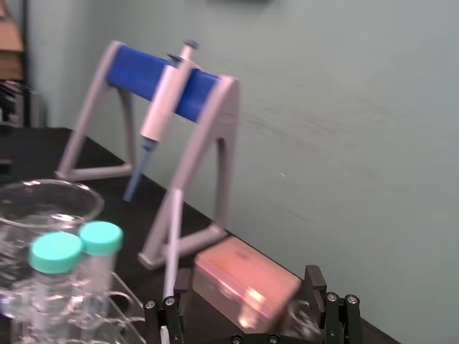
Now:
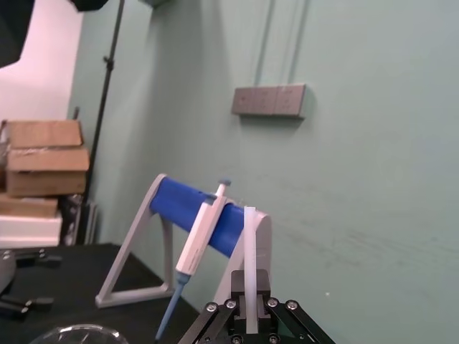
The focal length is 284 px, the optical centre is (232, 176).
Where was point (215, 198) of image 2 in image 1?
[181, 60]
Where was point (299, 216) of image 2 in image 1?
[262, 102]
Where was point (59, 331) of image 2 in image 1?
[23, 183]
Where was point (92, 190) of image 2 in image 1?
[31, 78]
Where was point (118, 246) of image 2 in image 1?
[72, 129]
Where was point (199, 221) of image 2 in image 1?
[164, 86]
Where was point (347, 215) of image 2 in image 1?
[309, 101]
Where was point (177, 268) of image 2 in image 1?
[142, 134]
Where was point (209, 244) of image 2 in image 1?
[176, 112]
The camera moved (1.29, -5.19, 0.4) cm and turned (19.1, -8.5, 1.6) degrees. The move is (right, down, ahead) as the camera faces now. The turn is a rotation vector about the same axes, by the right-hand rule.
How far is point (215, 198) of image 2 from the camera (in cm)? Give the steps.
In image 1: (181, 60)
Lens distortion: small
Corrected for the turn = (181, 60) rotated by (-19.1, 8.5, -1.6) degrees = (224, 162)
Shift in y = 162 - 198 = -36 px
Pixels from centre = 162 - 176 = -14 px
Depth = (focal length * move down - pixels from centre * move ahead) / shift = (284 * (-5.19) - (-14) * 0.4) / (-36) = (-1473.96 - (-5.6)) / (-36) = -1468.36 / (-36) = 40.8 cm
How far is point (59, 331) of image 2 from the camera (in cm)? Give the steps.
In image 1: (23, 183)
Lens distortion: small
Corrected for the turn = (23, 183) rotated by (-19.1, 8.5, -1.6) degrees = (73, 282)
Shift in y = 282 - 331 = -49 px
Pixels from centre = 282 - 176 = 106 px
Depth = (focal length * move down - pixels from centre * move ahead) / shift = (284 * (-5.19) - 106 * 0.4) / (-49) = (-1473.96 - 42.4) / (-49) = -1516.36 / (-49) = 30.9 cm
